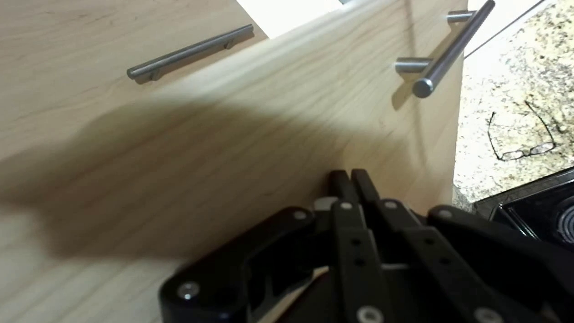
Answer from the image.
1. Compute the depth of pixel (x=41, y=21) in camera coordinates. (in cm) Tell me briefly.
Roughly 36.9 cm from the viewpoint.
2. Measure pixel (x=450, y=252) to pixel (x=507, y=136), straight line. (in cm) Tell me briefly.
The distance is about 105.0 cm.
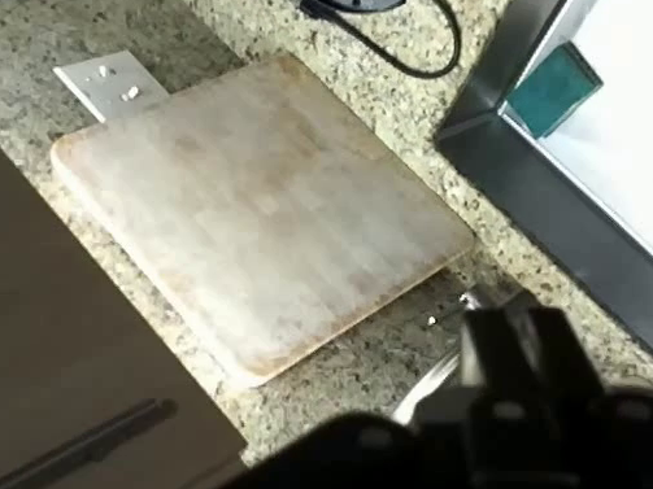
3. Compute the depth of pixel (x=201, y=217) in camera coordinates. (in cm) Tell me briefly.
Roughly 107.7 cm from the viewpoint.
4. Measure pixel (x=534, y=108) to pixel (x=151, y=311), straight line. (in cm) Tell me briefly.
The distance is about 54.0 cm.
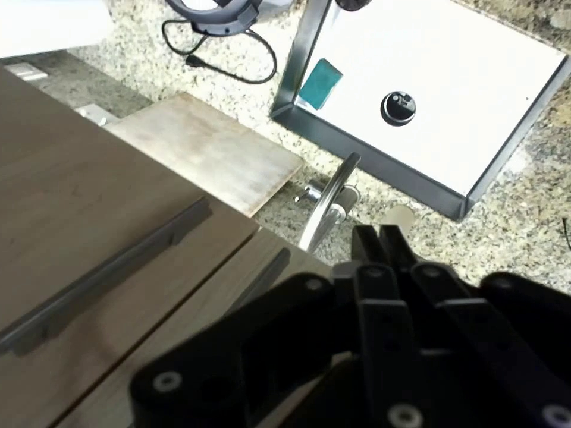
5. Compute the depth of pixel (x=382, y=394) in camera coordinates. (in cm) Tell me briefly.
Roughly 7.3 cm from the viewpoint.
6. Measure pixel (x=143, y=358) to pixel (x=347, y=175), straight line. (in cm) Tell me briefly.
The distance is about 52.5 cm.
